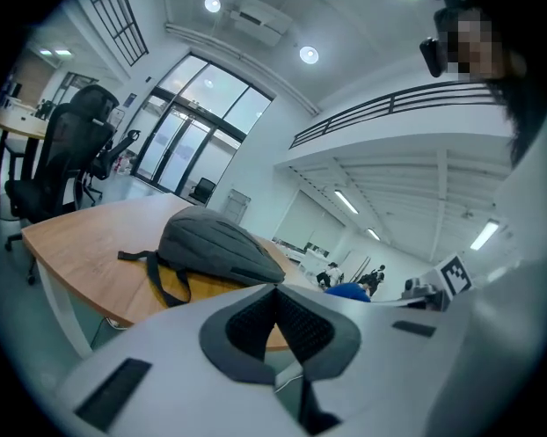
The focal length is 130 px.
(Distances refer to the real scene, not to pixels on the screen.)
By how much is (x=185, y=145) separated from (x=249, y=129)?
203.0 cm

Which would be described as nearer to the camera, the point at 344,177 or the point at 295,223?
the point at 344,177

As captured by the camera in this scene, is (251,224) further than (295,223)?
No

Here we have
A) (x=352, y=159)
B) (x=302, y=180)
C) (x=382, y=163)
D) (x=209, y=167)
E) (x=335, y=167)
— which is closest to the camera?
(x=382, y=163)

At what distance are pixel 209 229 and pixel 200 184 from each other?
151.98 inches

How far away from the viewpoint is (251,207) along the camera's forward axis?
13.468 feet

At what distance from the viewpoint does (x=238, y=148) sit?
3.650 m

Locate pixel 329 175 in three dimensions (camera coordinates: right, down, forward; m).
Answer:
(1.503, -1.164, 3.334)

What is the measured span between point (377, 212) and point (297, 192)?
2.721 meters

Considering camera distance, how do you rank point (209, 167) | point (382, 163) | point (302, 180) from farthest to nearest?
point (302, 180) → point (209, 167) → point (382, 163)

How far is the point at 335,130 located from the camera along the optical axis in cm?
208.1

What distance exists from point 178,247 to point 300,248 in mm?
5392

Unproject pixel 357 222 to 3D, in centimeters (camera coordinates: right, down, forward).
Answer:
(387.2, 20.1, 553.8)

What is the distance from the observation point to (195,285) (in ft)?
0.940

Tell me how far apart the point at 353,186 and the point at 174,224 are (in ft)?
11.416

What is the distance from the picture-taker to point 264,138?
3.822 m

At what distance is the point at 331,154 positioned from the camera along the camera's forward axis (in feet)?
6.905

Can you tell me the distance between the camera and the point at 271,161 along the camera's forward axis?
4.045m

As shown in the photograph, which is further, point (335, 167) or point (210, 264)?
point (335, 167)

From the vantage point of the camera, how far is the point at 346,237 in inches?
244.62

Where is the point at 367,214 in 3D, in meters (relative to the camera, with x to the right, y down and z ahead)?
(3.140, -0.150, 3.923)

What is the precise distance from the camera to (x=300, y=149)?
3.000m

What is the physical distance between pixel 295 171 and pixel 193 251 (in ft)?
14.965
